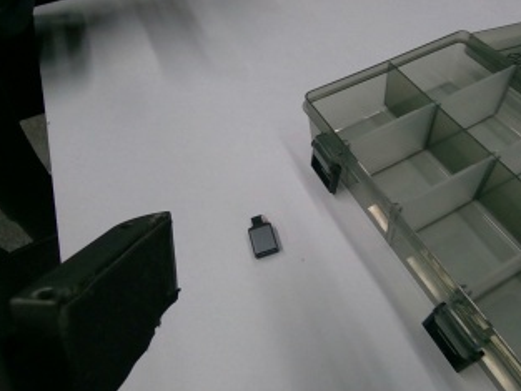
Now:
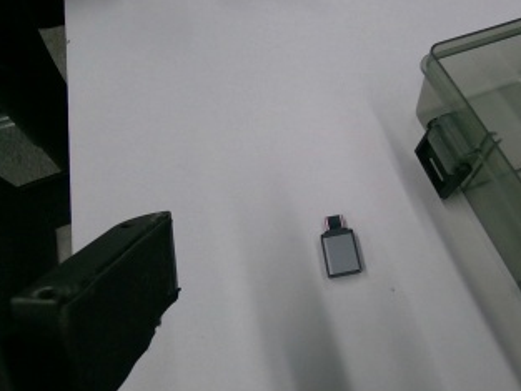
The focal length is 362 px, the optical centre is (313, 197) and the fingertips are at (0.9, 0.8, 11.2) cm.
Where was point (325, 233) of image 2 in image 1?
[251, 227]
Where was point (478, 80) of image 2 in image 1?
[351, 114]
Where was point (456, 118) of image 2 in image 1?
[325, 137]
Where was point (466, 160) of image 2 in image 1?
[335, 161]
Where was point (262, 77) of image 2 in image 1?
[200, 129]
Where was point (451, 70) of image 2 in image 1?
[321, 109]
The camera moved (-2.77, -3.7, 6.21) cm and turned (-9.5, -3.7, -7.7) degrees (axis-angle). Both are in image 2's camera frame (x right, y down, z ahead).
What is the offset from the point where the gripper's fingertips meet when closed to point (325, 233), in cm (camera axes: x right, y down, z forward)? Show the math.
Same point in image 1: (251, 227)
Lens distortion: small
Corrected for the turn = (251, 227) rotated by (9.5, 3.7, 7.7) degrees = (275, 160)
Shift in y = 160 - 233 = -73 px
Pixels from centre = 160 - 197 = -37 px
Depth = (focal length * move down - pixels from centre * move ahead) / shift = (362 * (-3.7) - (-37) * 6.21) / (-73) = (-1339.4 - (-229.77)) / (-73) = -1109.63 / (-73) = 15.2 cm
Right of the camera = (x - centre x) * depth / focal length = (325 - 313) * 15.2 / 362 = 0.5 cm
Down from the camera = (y - centre y) * depth / focal length = (233 - 197) * 15.2 / 362 = 1.5 cm
Offset = (right, down, depth) - fingertips = (0.5, 1.5, 15.2) - (0.9, 0.8, 11.2) = (-0.4, 0.7, 4.0) cm
Between the fingers? no
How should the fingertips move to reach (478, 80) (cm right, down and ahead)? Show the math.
Same point in image 1: (351, 114)
Lens distortion: small
Corrected for the turn = (351, 114) rotated by (9.5, 3.7, 7.7) degrees = (393, 55)
Shift in x = 393 - 478 = -85 px
Pixels from centre = 393 - 313 = 80 px
Depth = (focal length * move right - pixels from centre * move ahead) / shift = (362 * (-2.77) - 80 * 6.21) / (-85) = (-1002.74 - 496.8) / (-85) = -1499.54 / (-85) = 17.6 cm
Right of the camera = (x - centre x) * depth / focal length = (478 - 313) * 17.6 / 362 = 8.0 cm
Down from the camera = (y - centre y) * depth / focal length = (80 - 197) * 17.6 / 362 = -5.7 cm
Offset = (right, down, depth) - fingertips = (8.0, -5.7, 17.6) - (0.9, 0.8, 11.2) = (7.1, -6.5, 6.4) cm
Between the fingers? no
